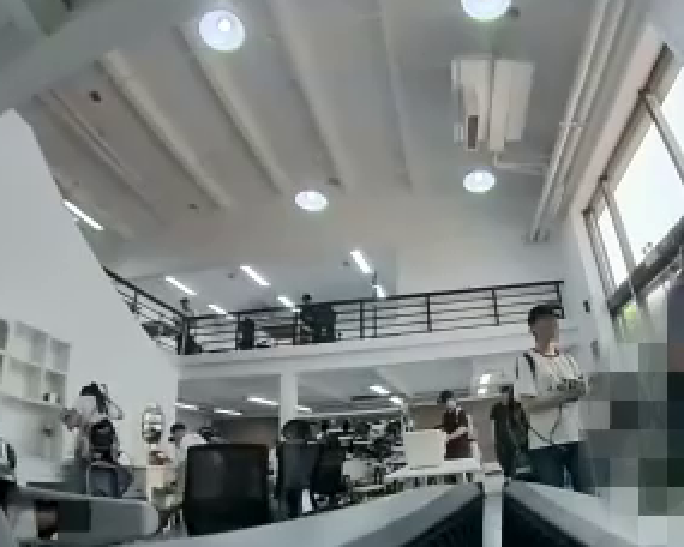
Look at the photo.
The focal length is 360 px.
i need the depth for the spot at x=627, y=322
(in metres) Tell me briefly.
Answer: Around 3.98 m.
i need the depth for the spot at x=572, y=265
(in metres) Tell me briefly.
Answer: Around 5.39 m.
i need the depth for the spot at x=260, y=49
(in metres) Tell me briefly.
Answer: Around 5.37 m.
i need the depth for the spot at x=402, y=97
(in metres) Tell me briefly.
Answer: Around 5.46 m.
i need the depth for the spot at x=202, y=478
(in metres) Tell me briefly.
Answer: Around 2.06 m.
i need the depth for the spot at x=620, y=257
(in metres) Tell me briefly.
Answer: Around 4.10 m.
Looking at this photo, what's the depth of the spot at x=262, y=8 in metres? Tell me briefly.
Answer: I'd estimate 4.76 m.
